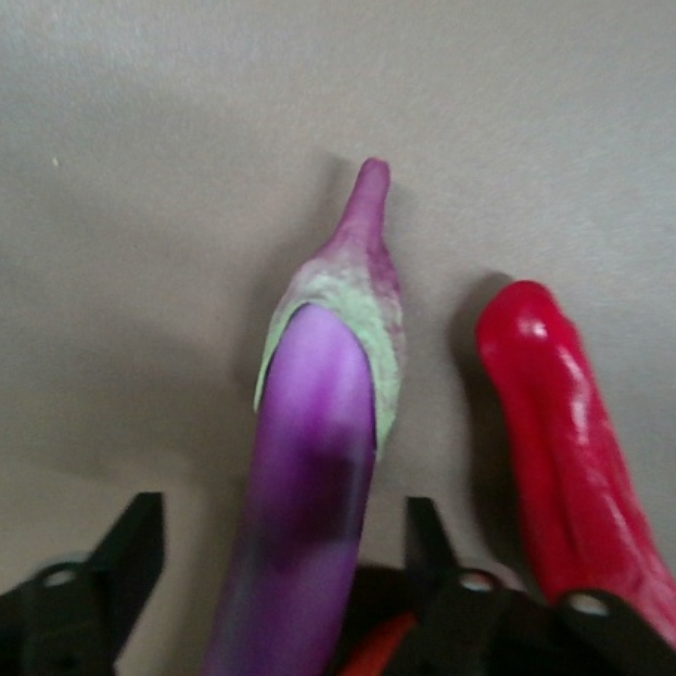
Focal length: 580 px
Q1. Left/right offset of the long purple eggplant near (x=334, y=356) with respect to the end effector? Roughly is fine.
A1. right: 14 mm

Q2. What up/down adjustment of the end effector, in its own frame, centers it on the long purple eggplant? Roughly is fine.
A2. up: 56 mm

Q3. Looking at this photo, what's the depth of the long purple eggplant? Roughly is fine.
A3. 143 mm

